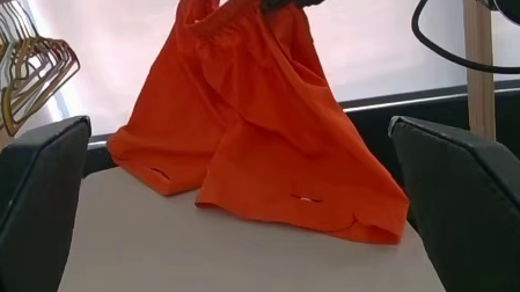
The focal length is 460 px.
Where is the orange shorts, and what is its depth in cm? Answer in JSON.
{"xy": [258, 101], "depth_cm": 57.8}
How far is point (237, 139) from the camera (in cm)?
59.2
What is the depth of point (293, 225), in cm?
47.3
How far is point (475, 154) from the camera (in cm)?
7.7
